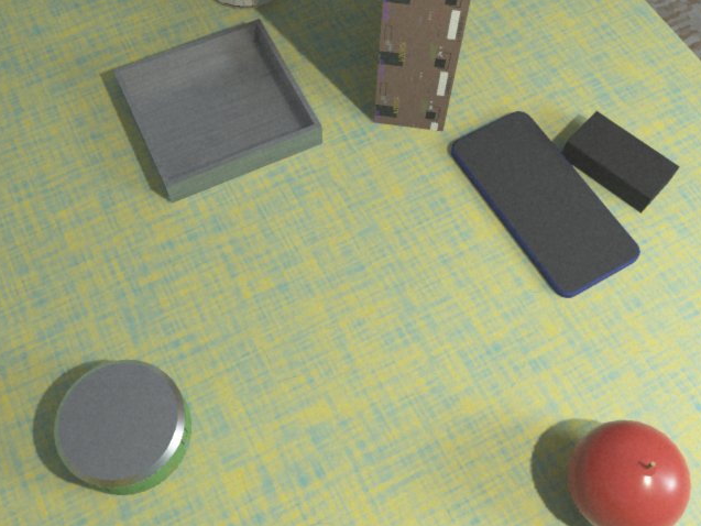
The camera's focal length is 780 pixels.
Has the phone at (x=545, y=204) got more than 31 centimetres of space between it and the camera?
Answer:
yes
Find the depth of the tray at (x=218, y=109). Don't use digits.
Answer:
sixty-six centimetres
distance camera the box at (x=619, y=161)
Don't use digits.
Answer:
sixty-two centimetres
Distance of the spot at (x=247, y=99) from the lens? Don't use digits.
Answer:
sixty-six centimetres
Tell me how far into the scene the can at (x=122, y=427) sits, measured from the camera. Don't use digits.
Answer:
fifty centimetres
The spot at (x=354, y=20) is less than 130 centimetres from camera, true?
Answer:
yes
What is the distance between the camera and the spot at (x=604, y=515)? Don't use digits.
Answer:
forty-seven centimetres
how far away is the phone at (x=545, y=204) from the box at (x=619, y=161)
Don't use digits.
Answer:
seven centimetres
